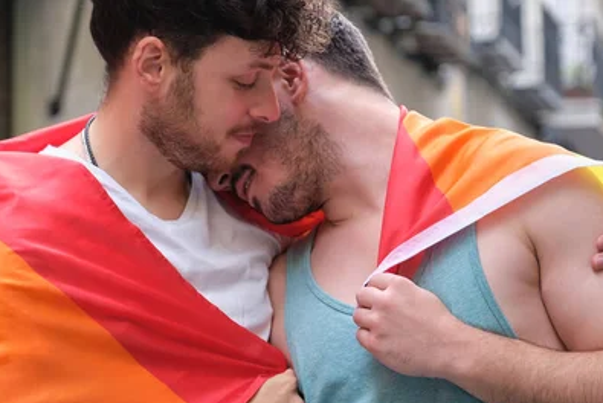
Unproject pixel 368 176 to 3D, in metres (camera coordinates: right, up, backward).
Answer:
(0.14, 0.05, -3.19)

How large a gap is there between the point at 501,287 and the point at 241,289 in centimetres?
60

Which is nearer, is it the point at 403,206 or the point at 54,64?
the point at 403,206

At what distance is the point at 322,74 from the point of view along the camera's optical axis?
3.25 m

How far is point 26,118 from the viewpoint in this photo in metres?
8.72

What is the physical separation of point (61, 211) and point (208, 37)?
1.49 feet

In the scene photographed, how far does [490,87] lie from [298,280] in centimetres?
1564

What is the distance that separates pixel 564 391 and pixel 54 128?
49.8 inches

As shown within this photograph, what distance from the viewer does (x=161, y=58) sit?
10.1ft

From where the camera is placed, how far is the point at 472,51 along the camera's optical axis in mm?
16928

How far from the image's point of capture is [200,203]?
3267mm

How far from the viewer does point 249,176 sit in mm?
3242

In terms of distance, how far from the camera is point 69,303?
2.89m

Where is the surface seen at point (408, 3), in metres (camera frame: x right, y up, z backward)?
(0.96, 1.78, -13.76)

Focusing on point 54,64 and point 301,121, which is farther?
point 54,64

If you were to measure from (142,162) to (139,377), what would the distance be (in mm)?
465

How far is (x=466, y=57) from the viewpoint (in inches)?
638

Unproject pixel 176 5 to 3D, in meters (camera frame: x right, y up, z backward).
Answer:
(-0.25, 0.39, -3.04)

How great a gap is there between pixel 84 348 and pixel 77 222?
251 mm

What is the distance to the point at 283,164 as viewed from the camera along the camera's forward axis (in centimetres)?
320
